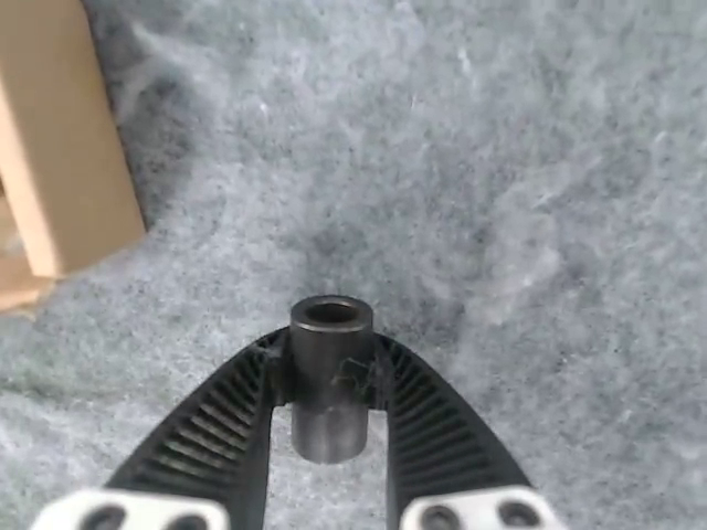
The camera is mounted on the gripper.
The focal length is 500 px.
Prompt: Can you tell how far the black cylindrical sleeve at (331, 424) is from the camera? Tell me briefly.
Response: The depth of the black cylindrical sleeve at (331, 424) is 111 mm.

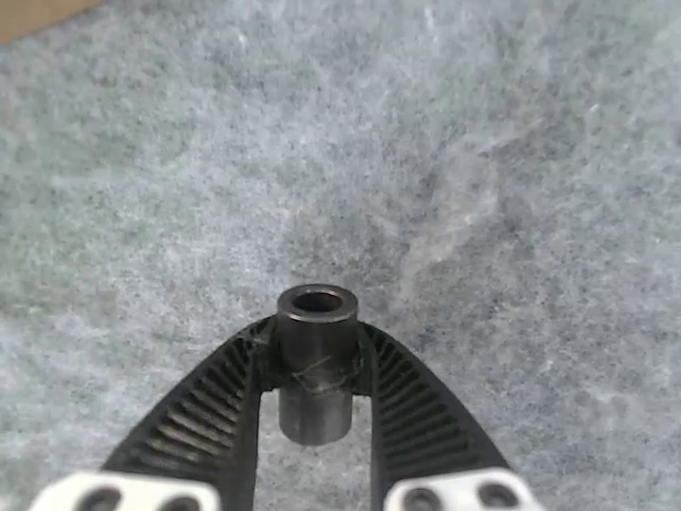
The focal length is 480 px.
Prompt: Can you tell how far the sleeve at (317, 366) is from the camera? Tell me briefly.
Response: The depth of the sleeve at (317, 366) is 108 mm.

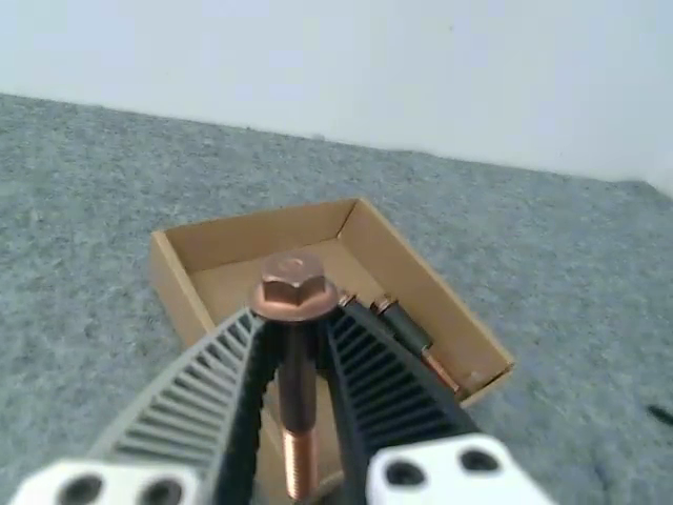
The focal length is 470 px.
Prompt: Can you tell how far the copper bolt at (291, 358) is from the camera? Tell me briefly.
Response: The depth of the copper bolt at (291, 358) is 117 mm.

